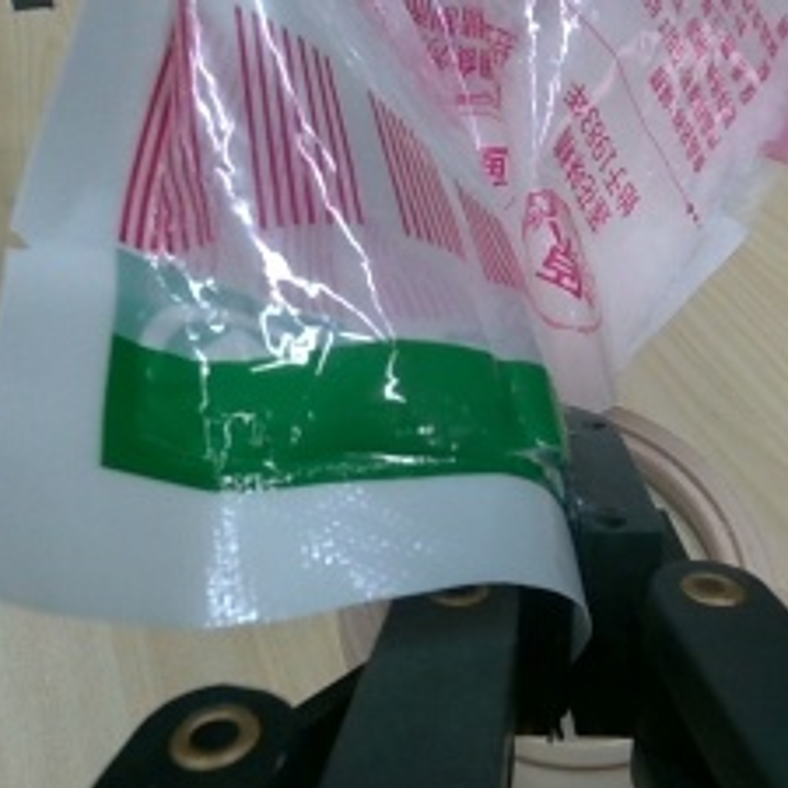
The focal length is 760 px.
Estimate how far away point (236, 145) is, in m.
0.086
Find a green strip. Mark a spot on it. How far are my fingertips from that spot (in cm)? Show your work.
Where the fingertips would meet: at (531, 478), depth ≈ 11.2 cm
Green strip: at (397, 411), depth ≈ 8.4 cm
Forward = object depth - fingertip depth = 8.4 - 11.2 = -2.8 cm
Right of the fingertips ≈ -1.7 cm
Down from the fingertips ≈ -0.9 cm
Straight-line distance = √(forward² + right² + down²) = √((-2.8)² + (-1.7)² + (-0.9)²) = 3.4 cm
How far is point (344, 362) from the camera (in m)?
0.084
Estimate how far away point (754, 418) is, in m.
0.284
